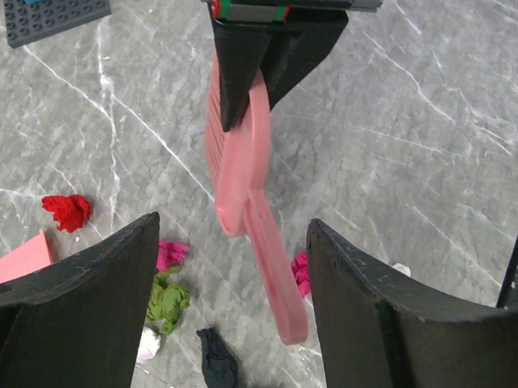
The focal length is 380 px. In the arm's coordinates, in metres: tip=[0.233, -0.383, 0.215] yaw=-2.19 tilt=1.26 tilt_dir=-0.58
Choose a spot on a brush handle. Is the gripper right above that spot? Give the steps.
Brush handle: pixel (273, 263)
Going straight down, the gripper lands at: (247, 246)
Offset right in the image ≈ 0.014 m
Offset up in the image ≈ -0.009 m
Image right, in the arm's axes = (cos(yaw), sin(yaw)) = (cos(-2.19), sin(-2.19)) = (-0.580, -0.814)
Image up, in the arm's axes = (-sin(yaw), cos(yaw)) = (0.814, -0.580)
Move = offset right · image right + offset up · image up = 0.014 · (-0.580, -0.814) + (-0.009) · (0.814, -0.580) = (-0.015, -0.006) m
New position = tip + move = (0.233, -0.383) + (-0.015, -0.006) = (0.218, -0.389) m
Length of the move = √((-0.015)² + (-0.006)²) = 0.016 m
Lined up (within 0.02 m)? 0.016 < 0.02, so yes
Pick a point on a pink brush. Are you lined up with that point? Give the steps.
Pink brush: pixel (237, 149)
Going straight down, the gripper lands at: (247, 246)
Offset right in the image ≈ -0.008 m
Offset up in the image ≈ 0.057 m
Image right, in the arm's axes = (cos(yaw), sin(yaw)) = (cos(-2.19), sin(-2.19)) = (-0.580, -0.814)
Image up, in the arm's axes = (-sin(yaw), cos(yaw)) = (0.814, -0.580)
Move = offset right · image right + offset up · image up = -0.008 · (-0.580, -0.814) + 0.057 · (0.814, -0.580) = (0.051, -0.027) m
New position = tip + move = (0.233, -0.383) + (0.051, -0.027) = (0.284, -0.410) m
Length of the move = √(0.051² + (-0.027)²) = 0.058 m
Lined up (within 0.02 m)? 0.058 ≥ 0.02, so no
